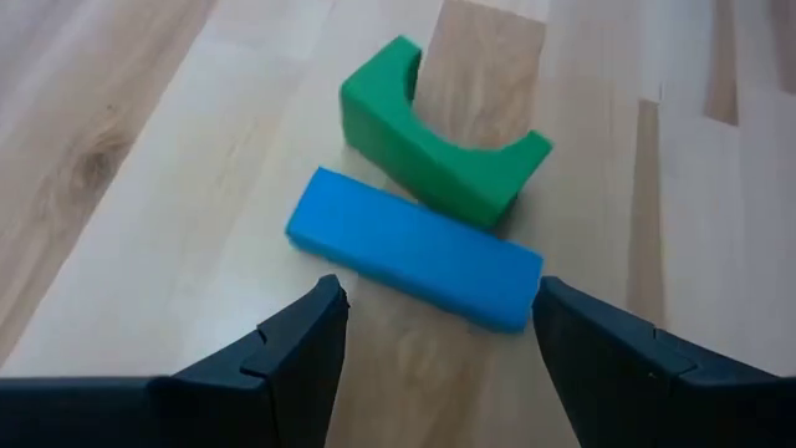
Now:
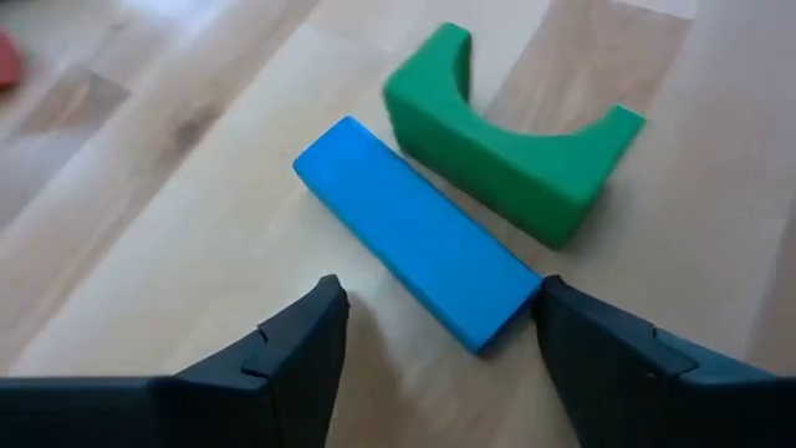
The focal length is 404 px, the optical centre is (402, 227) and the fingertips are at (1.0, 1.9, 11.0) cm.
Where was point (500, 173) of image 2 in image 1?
[440, 182]
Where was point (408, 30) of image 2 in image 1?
[317, 36]
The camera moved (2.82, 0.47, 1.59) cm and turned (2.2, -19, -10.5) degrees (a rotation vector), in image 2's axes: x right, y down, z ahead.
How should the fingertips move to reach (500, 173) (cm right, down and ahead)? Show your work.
Match in image 1: (440, 182)
Lens distortion: small
With the camera's turn undone = (440, 182) rotated by (-2.2, 19, 10.5) degrees = (591, 216)
Shift in x = 591 - 500 = 91 px
Pixels from centre = 591 - 402 = 189 px
Depth = (focal length * move right - pixels from centre * move ahead) / shift = (404 * 2.82 - 189 * 1.59) / 91 = (1139.28 - 300.51) / 91 = 838.77 / 91 = 9.2 cm
Right of the camera = (x - centre x) * depth / focal length = (500 - 402) * 9.2 / 404 = 2.2 cm
Down from the camera = (y - centre y) * depth / focal length = (173 - 227) * 9.2 / 404 = -1.2 cm
From the fingertips = (right, down, depth) - fingertips = (2.2, -1.2, 9.2) - (1.0, 1.9, 11.0) = (1.2, -3.1, -1.8) cm
Between the fingers? no
